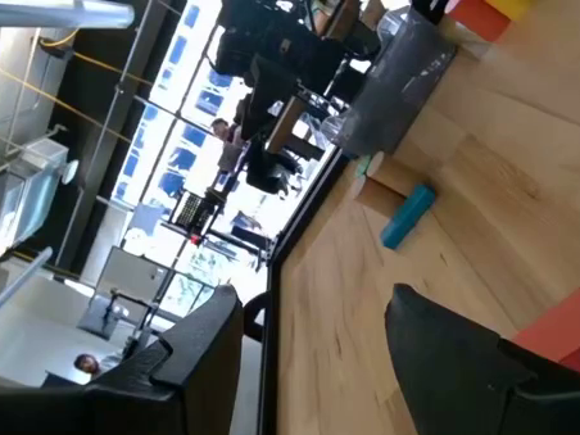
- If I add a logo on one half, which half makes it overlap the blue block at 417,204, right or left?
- right
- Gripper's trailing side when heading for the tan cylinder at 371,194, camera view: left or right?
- left
